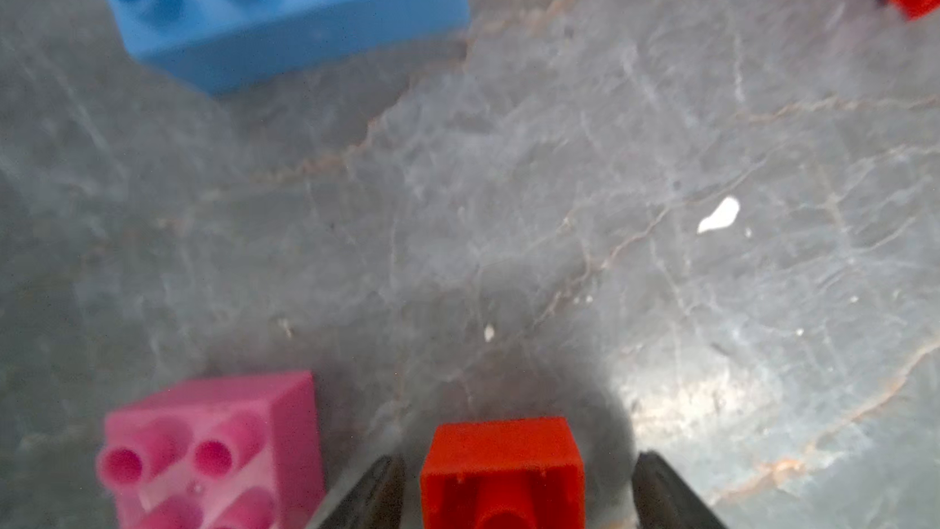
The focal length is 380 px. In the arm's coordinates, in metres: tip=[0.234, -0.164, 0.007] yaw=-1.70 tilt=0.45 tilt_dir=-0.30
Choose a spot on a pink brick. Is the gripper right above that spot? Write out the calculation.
Pink brick: at (212, 475)
Going straight down, the gripper lands at: (516, 485)
Offset right in the picture ≈ -0.060 m
Offset up in the picture ≈ 0.016 m
Picture right, in the arm's axes = (cos(yaw), sin(yaw)) = (cos(-1.70), sin(-1.70)) = (-0.129, -0.992)
Picture up, in the arm's axes = (-sin(yaw), cos(yaw)) = (0.992, -0.129)
Move = offset right * picture right + offset up * picture up = -0.060 * (-0.129, -0.992) + 0.016 * (0.992, -0.129) = (0.024, 0.057) m
Target = tip + move = (0.234, -0.164) + (0.024, 0.057) = (0.258, -0.107) m
Distance to move = sqrt(0.024^2 + 0.057^2) = 0.062 m
Lined up (within 0.02 m)? 0.062 >= 0.02, so no
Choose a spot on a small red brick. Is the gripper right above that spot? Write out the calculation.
Small red brick: at (502, 509)
Going straight down, the gripper lands at: (516, 485)
Offset right in the picture ≈ -0.005 m
Offset up in the picture ≈ 0.007 m (measured in the arm's xy plane; from this camera angle, the point appears below the landing spot)
Picture right, in the arm's axes = (cos(yaw), sin(yaw)) = (cos(-1.70), sin(-1.70)) = (-0.129, -0.992)
Picture up, in the arm's axes = (-sin(yaw), cos(yaw)) = (0.992, -0.129)
Move = offset right * picture right + offset up * picture up = -0.005 * (-0.129, -0.992) + 0.007 * (0.992, -0.129) = (0.008, 0.004) m
Target = tip + move = (0.234, -0.164) + (0.008, 0.004) = (0.242, -0.160) m
Distance to move = sqrt(0.008^2 + 0.004^2) = 0.009 m
Lined up (within 0.02 m)? 0.009 < 0.02, so yes
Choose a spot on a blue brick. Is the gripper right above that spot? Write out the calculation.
Blue brick: at (284, 6)
Going straight down, the gripper lands at: (516, 485)
Offset right in the picture ≈ -0.044 m
Offset up in the picture ≈ 0.097 m
Picture right, in the arm's axes = (cos(yaw), sin(yaw)) = (cos(-1.70), sin(-1.70)) = (-0.129, -0.992)
Picture up, in the arm's axes = (-sin(yaw), cos(yaw)) = (0.992, -0.129)
Move = offset right * picture right + offset up * picture up = -0.044 * (-0.129, -0.992) + 0.097 * (0.992, -0.129) = (0.102, 0.031) m
Target = tip + move = (0.234, -0.164) + (0.102, 0.031) = (0.336, -0.133) m
Distance to move = sqrt(0.102^2 + 0.031^2) = 0.107 m
Lined up (within 0.02 m)? 0.107 >= 0.02, so no
